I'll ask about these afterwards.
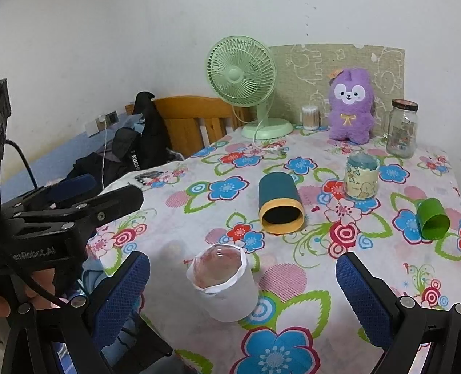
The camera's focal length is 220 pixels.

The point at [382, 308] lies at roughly 0.060 metres from the camera.
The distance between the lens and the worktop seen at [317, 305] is 0.219 metres.
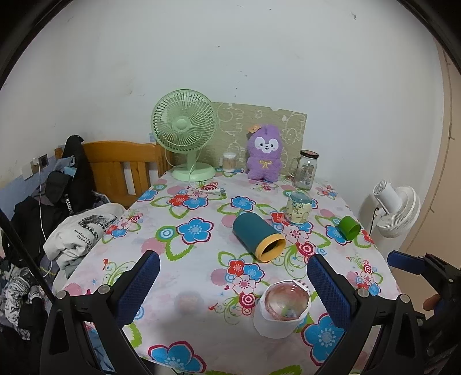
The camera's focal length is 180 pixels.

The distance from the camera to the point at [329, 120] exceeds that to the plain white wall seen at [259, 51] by 0.107 metres.
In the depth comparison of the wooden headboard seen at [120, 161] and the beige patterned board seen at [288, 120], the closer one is the beige patterned board.
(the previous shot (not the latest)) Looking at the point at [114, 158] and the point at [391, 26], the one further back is the point at [114, 158].
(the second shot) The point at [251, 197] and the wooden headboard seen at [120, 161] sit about 0.686 metres from each other.
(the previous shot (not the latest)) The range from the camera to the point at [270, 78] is 0.549 metres.
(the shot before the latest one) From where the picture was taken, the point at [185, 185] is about 0.521 metres away.
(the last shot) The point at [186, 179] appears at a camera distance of 0.636 metres.
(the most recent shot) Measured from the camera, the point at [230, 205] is 0.510 metres away.
